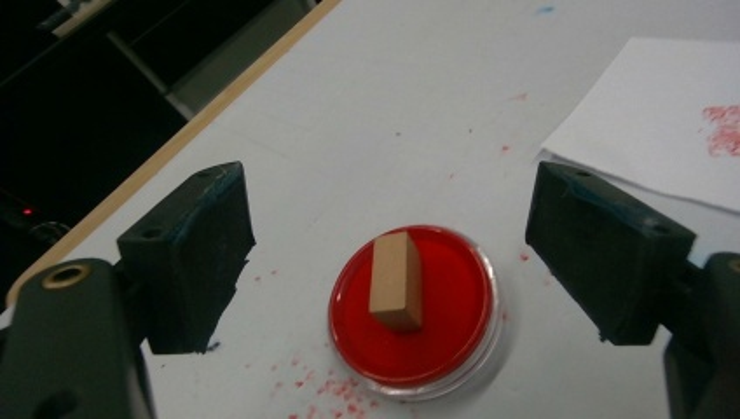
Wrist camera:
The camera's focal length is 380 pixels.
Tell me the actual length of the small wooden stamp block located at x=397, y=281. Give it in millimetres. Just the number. 40
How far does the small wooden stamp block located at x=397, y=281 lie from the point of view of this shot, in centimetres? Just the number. 14.8
